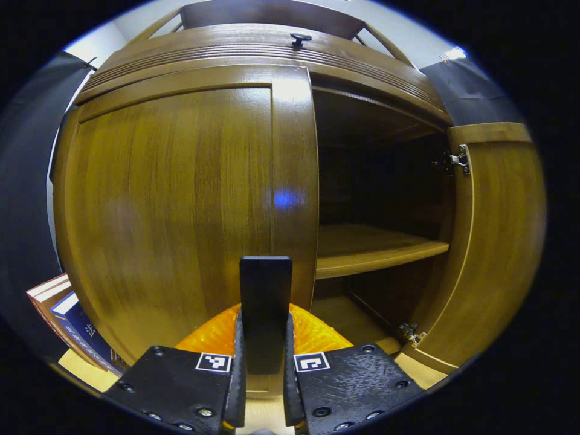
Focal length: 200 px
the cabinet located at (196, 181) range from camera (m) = 0.126
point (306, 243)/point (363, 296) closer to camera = point (306, 243)
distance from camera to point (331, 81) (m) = 0.159
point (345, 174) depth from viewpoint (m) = 0.546
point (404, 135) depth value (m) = 0.291
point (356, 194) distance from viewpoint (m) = 0.546
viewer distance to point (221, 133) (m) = 0.125
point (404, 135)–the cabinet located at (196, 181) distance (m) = 0.365
